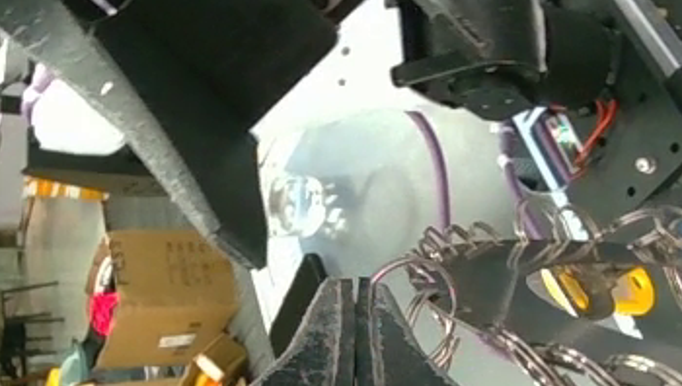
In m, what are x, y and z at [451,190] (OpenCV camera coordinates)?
(0.090, -0.002, 0.678)

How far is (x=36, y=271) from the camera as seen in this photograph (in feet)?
19.463

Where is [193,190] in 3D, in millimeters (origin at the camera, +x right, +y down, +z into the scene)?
(-31, -1, 177)

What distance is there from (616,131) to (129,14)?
370 mm

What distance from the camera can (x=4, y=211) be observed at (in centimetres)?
80.8

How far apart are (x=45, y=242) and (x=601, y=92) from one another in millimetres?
5734

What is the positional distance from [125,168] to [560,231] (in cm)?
29.3

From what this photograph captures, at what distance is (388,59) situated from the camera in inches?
29.62

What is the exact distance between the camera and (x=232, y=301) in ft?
10.343

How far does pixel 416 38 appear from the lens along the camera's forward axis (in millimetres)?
468

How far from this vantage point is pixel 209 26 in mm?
232

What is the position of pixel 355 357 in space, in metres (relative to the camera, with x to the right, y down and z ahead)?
(0.002, 0.021, 0.108)

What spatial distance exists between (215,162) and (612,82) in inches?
15.00

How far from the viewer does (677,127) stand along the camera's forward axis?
47.6 centimetres

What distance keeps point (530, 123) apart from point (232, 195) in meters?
0.440

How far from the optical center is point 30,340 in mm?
5740

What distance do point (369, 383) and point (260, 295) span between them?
0.921 m

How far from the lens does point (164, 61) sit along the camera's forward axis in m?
0.224
